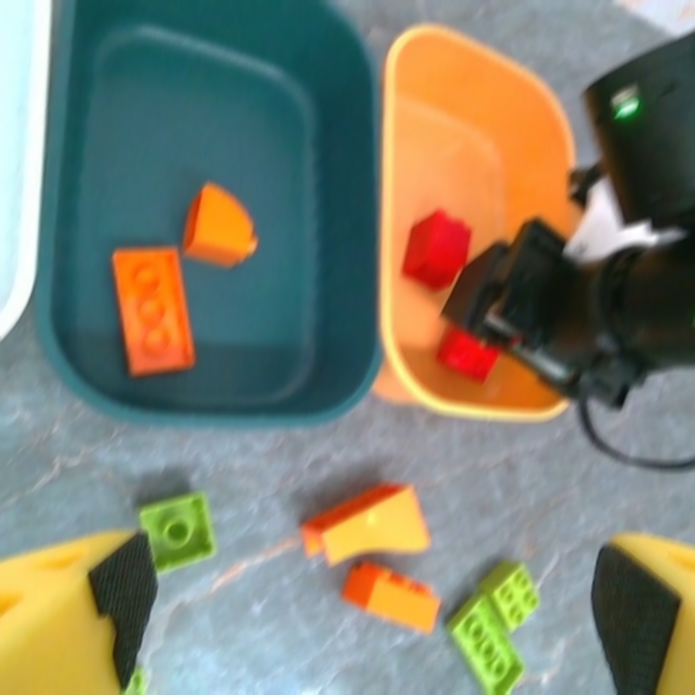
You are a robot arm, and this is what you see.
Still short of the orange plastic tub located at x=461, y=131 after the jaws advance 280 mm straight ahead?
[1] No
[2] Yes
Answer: [2] Yes
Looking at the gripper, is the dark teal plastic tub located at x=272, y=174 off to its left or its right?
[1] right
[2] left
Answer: [2] left
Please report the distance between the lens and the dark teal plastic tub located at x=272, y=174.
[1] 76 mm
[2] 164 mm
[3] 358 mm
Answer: [3] 358 mm
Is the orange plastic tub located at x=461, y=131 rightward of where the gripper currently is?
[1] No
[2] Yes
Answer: [2] Yes
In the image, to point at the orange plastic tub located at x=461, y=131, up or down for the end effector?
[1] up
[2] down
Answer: [1] up
